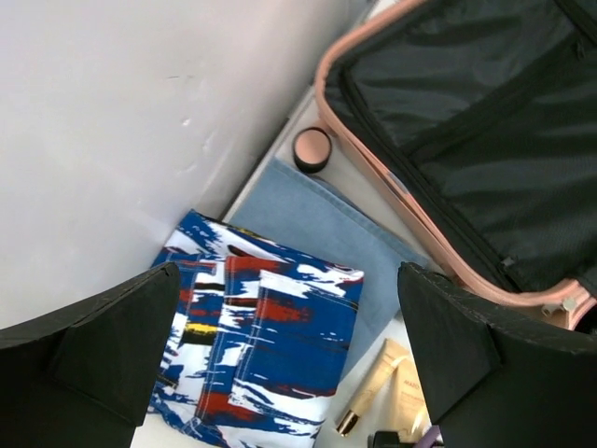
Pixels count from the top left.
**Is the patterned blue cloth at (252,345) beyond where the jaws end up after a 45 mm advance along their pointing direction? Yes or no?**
Yes

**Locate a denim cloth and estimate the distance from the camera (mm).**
(326,225), 472 mm

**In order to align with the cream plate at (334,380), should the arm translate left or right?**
Not in frame

